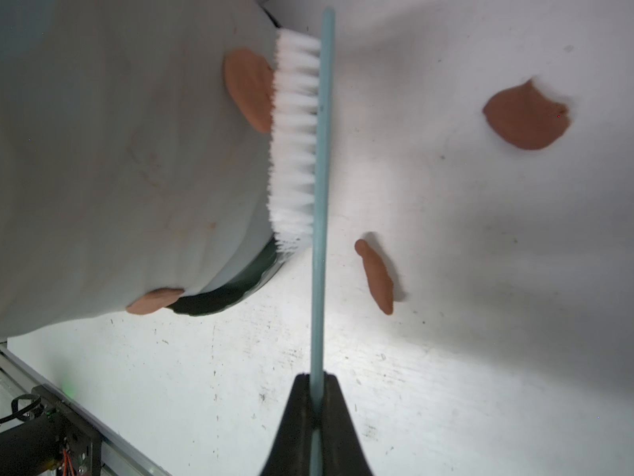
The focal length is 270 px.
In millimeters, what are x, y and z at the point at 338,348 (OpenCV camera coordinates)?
(13, 65, 168)

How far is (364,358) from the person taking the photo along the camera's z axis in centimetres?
16.1

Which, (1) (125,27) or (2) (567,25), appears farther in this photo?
(2) (567,25)

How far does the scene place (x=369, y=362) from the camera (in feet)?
0.52

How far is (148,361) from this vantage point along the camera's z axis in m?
0.26

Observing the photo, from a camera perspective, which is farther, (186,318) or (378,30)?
(186,318)

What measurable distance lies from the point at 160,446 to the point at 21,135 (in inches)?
11.68

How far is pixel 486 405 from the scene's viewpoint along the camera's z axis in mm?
134

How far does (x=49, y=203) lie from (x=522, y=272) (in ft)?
0.59

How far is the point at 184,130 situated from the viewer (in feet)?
0.30

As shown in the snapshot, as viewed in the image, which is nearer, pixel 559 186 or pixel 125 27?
pixel 125 27

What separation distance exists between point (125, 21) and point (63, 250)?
2.47 inches

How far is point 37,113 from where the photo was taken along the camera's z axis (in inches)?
2.34

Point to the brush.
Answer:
[318, 165]

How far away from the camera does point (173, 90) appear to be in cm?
8.6

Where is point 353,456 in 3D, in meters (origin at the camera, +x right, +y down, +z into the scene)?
(0.008, 0.047, 0.063)

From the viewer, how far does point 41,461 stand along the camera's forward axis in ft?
1.02

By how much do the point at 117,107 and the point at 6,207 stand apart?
1.36 inches
